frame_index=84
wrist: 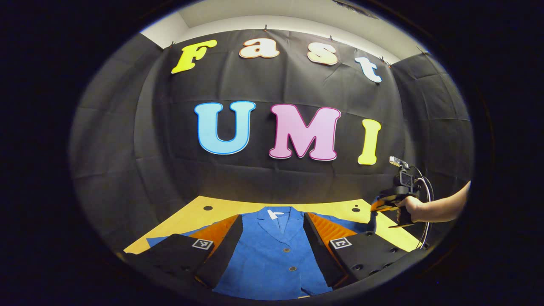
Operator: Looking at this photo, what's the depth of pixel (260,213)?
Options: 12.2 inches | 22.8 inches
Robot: 22.8 inches
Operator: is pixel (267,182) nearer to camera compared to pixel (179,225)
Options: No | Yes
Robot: No
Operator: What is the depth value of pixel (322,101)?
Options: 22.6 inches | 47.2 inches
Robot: 22.6 inches
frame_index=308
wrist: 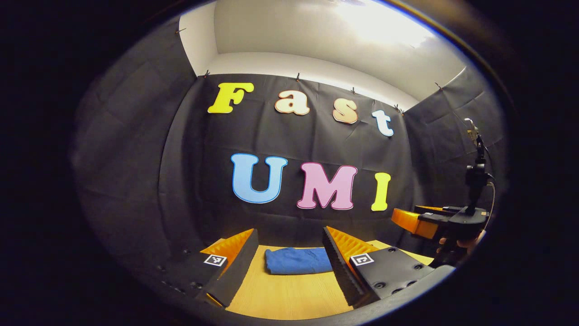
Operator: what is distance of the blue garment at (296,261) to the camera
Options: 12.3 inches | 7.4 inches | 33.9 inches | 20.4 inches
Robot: 20.4 inches
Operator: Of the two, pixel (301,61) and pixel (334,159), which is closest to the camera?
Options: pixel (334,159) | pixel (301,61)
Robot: pixel (334,159)
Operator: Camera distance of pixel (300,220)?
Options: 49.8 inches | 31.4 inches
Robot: 31.4 inches
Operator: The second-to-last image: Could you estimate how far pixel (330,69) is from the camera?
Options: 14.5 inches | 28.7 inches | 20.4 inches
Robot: 20.4 inches
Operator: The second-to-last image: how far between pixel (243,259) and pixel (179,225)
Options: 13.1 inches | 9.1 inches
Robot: 13.1 inches
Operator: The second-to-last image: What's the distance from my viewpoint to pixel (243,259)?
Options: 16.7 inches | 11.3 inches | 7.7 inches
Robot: 11.3 inches
